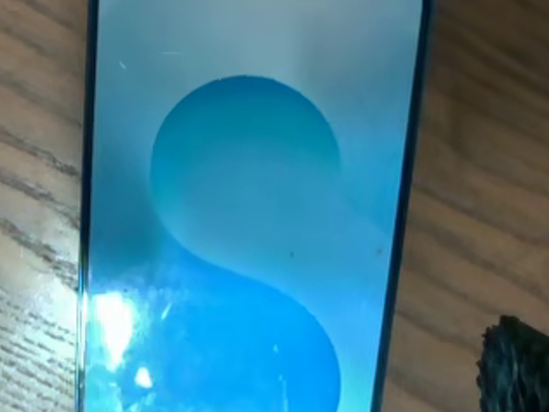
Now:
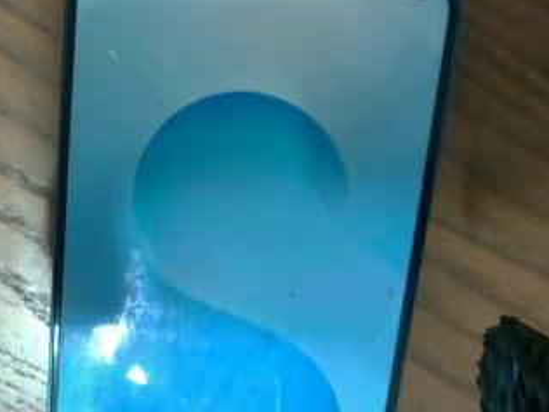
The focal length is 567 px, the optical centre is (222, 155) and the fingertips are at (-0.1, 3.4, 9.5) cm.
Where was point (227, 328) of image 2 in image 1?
[235, 285]
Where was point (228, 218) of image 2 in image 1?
[235, 188]
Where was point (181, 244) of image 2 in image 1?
[194, 213]
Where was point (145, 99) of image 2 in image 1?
[159, 85]
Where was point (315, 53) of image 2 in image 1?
[307, 40]
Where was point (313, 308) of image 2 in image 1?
[311, 268]
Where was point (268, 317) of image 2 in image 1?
[271, 277]
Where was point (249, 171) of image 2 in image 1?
[252, 146]
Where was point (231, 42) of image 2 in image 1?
[234, 32]
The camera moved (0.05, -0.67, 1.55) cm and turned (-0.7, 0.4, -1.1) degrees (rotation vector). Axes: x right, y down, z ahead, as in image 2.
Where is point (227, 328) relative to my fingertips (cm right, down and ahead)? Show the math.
In image 1: (235, 285)
Lens distortion: small
Corrected for the turn = (235, 285) rotated by (0.7, -0.4, 1.1) degrees = (229, 278)
Disparity in y = 278 − 328 = -50 px
Pixels from centre = 278 − 155 = 123 px
Depth = (focal length × move down − pixels from centre × move ahead) / disparity = (567 × (-0.67) − 123 × 1.55) / (-50) = (-379.89 − 190.65) / (-50) = -570.54 / (-50) = 11.4 cm
Right of the camera = (x − centre x) × depth / focal length = (227 − 222) × 11.4 / 567 = 0.1 cm
Down from the camera = (y − centre y) × depth / focal length = (328 − 155) × 11.4 / 567 = 3.5 cm
From the fingertips = (right, down, depth) − fingertips = (0.1, 3.5, 11.4) − (-0.1, 3.4, 9.5) = (0.2, 0.1, 1.9) cm
Would the fingertips close on that exact spot? no
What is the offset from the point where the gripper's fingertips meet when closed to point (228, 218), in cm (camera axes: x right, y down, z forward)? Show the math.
In image 1: (235, 188)
Lens distortion: small
Corrected for the turn = (235, 188) rotated by (0.7, -0.4, 1.1) degrees = (230, 181)
Disparity in y = 181 − 218 = -37 px
Pixels from centre = 181 − 155 = 26 px
Depth = (focal length × move down − pixels from centre × move ahead) / disparity = (567 × (-0.67) − 26 × 1.55) / (-37) = (-379.89 − 40.3) / (-37) = -420.19 / (-37) = 11.4 cm
Right of the camera = (x − centre x) × depth / focal length = (228 − 222) × 11.4 / 567 = 0.1 cm
Down from the camera = (y − centre y) × depth / focal length = (218 − 155) × 11.4 / 567 = 1.3 cm
From the fingertips = (right, down, depth) − fingertips = (0.1, 1.3, 11.4) − (-0.1, 3.4, 9.5) = (0.2, -2.1, 1.9) cm
Would the fingertips close on that exact spot? no
